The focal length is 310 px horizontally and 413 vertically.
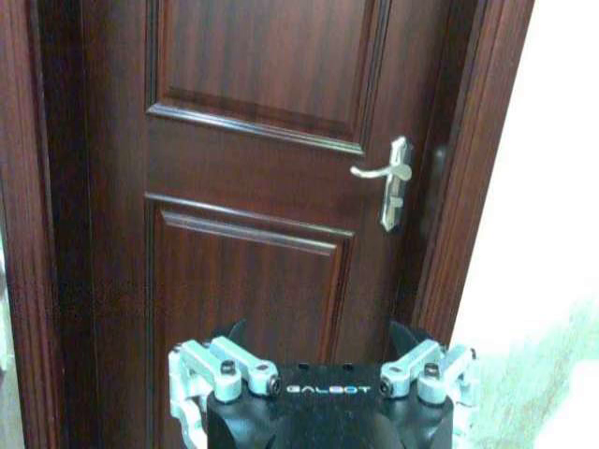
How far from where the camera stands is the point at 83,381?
0.685 meters

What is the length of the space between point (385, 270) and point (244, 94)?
0.413m

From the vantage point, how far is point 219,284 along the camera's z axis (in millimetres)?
693

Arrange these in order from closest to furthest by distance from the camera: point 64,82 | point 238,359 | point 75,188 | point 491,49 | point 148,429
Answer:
point 238,359 → point 491,49 → point 64,82 → point 75,188 → point 148,429

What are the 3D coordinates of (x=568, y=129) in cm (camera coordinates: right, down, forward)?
(46.1, -12.8, 52.0)

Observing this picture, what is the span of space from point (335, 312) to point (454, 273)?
26.9cm

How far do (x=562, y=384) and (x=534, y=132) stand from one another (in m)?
0.410

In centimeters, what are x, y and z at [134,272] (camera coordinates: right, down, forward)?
(-37.7, 7.4, 68.1)

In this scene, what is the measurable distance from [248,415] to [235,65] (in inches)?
21.62

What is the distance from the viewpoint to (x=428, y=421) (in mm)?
126

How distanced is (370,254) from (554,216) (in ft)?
1.123

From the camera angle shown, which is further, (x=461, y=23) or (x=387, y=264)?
(x=387, y=264)

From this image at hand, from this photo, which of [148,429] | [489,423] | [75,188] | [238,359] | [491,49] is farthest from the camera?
[148,429]

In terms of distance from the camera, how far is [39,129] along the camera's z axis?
50.1cm

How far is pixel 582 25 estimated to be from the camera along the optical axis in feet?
1.597

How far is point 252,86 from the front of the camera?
1.952ft

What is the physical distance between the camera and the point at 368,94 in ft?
1.967

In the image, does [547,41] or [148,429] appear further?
[148,429]

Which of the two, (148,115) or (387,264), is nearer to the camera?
(148,115)

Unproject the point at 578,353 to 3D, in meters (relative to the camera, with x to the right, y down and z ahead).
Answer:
(0.563, 0.190, 0.613)

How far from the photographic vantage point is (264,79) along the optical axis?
0.592 m

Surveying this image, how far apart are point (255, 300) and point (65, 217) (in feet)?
1.280

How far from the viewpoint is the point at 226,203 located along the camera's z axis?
651 mm
